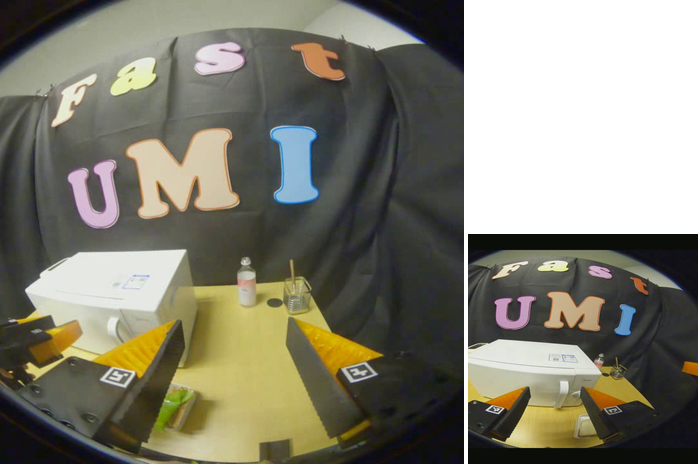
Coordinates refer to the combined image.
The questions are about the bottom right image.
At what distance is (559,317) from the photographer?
0.578 metres

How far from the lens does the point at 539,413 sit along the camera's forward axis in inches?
10.77

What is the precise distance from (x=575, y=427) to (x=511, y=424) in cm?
29.1

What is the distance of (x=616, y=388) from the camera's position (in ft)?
1.753

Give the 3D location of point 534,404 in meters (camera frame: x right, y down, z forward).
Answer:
(-0.155, 0.224, 0.281)

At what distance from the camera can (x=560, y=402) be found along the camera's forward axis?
0.247 m

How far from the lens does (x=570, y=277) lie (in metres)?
0.518

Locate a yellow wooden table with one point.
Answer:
(549,426)

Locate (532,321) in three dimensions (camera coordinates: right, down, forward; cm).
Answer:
(-29.6, -19.6, 54.7)

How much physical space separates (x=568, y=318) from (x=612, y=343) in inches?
15.14

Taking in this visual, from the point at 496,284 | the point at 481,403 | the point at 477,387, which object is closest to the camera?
the point at 481,403

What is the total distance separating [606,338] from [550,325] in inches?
15.72

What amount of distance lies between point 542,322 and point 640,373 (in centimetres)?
105.9

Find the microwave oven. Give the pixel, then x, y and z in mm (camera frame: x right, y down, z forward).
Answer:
(530,371), at (-117, 60, 205)

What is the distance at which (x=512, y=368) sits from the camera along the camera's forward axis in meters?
0.192

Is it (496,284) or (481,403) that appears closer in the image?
(481,403)

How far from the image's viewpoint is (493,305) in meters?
0.445

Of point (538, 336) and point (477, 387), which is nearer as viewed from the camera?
point (477, 387)

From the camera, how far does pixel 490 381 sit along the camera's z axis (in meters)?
0.185
